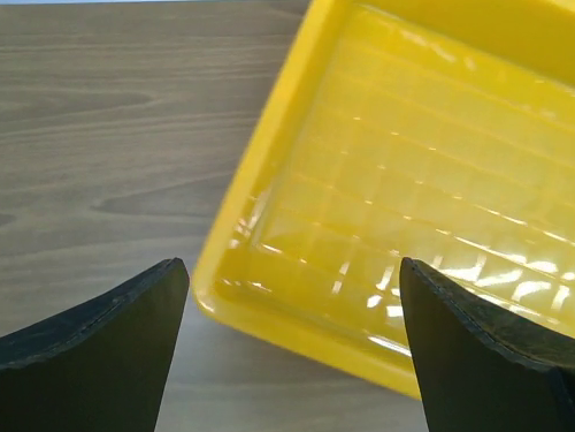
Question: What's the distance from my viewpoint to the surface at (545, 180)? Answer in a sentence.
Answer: The depth is 0.295 m.

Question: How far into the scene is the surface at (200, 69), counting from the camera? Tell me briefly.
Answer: Roughly 0.308 m from the viewpoint.

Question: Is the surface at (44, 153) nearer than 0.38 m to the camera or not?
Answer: yes

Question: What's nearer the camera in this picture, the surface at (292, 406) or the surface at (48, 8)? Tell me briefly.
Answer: Going with the surface at (292, 406).

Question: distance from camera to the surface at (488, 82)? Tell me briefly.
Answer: 0.307 m, roughly.

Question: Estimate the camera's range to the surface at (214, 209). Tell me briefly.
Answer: Roughly 0.292 m.

